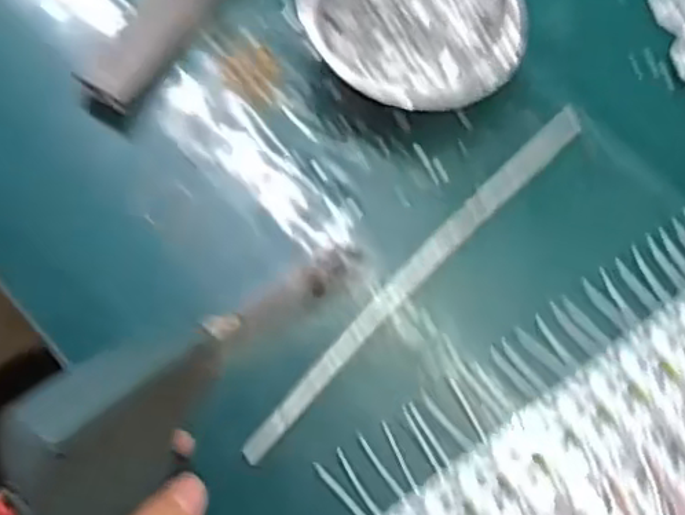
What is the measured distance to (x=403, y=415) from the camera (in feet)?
1.42

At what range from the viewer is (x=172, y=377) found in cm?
31.5

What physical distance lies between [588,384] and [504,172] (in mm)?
131

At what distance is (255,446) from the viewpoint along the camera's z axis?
0.42 meters

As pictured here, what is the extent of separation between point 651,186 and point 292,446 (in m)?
0.26

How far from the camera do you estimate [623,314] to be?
46.0 cm

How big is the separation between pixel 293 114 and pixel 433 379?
18.2 cm

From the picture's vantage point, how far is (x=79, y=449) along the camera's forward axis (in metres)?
0.29

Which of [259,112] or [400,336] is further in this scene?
[259,112]

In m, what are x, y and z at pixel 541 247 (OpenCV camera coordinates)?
(0.114, -0.006, 0.472)

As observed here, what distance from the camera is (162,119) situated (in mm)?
491

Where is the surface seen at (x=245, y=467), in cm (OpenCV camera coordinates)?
(-5.0, 10.8, 41.8)

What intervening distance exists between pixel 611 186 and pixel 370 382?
0.19m

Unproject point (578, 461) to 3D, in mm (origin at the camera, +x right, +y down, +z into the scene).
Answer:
(123, 107, 428)

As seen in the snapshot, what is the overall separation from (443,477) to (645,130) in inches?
9.78

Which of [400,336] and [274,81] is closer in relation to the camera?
[400,336]

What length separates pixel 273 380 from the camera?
16.89 inches

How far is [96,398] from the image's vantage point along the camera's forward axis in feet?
0.96

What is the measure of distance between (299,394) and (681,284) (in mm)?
227

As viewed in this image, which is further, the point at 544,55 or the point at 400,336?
the point at 544,55

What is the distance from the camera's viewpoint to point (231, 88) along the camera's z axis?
500 mm
